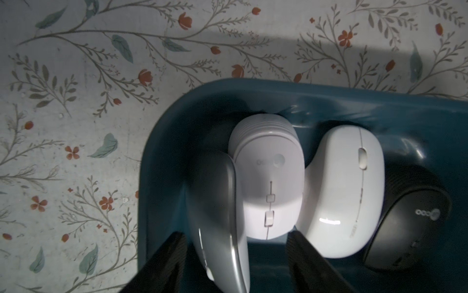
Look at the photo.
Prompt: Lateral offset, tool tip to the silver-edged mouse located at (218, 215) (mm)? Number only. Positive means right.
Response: -10

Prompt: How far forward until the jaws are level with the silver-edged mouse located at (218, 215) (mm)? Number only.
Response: 11

